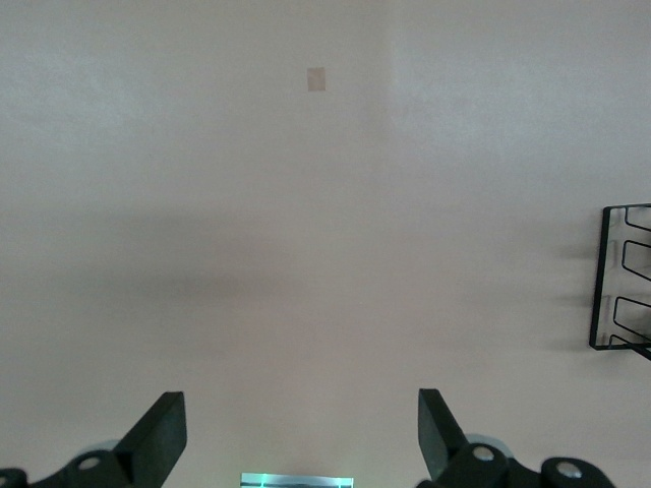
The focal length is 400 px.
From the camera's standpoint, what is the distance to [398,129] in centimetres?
54.3

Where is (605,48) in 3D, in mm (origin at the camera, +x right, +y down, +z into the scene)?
(368, -266, 520)

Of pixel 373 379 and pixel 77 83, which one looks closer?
pixel 77 83

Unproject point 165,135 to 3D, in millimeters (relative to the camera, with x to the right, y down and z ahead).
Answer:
(-226, -156, 543)

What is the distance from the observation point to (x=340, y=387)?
636 mm

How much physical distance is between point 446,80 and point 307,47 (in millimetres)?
190

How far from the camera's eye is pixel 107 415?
646 mm

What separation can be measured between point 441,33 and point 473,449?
0.541m

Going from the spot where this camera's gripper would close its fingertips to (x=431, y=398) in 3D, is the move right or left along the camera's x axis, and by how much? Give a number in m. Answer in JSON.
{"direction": "right", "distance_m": 0.047}

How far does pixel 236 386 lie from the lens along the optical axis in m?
0.635

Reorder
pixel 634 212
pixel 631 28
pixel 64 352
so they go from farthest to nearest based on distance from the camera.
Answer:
pixel 64 352 > pixel 634 212 > pixel 631 28

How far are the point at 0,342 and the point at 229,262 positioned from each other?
0.389m

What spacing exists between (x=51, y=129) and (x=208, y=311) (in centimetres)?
33.4

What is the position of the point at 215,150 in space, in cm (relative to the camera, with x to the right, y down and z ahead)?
(-15.8, -13.6, 54.8)

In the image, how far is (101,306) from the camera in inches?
23.68

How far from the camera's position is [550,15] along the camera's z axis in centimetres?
51.0

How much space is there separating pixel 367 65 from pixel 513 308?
41.8 cm

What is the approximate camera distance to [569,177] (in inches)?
22.03

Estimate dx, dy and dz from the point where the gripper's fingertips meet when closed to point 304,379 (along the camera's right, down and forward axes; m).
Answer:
(-0.028, 0.149, 0.468)

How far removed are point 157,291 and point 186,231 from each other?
0.107 m

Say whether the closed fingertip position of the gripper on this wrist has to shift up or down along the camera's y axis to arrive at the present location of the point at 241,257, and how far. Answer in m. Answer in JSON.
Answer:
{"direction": "up", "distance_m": 0.048}

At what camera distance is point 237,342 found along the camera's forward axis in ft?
2.023

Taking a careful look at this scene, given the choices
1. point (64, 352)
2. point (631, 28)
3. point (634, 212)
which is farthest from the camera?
point (64, 352)

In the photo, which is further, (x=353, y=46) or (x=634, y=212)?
(x=634, y=212)

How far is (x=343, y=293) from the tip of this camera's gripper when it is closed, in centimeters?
43.5

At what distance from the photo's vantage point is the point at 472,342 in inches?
24.35

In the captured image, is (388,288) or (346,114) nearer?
(346,114)
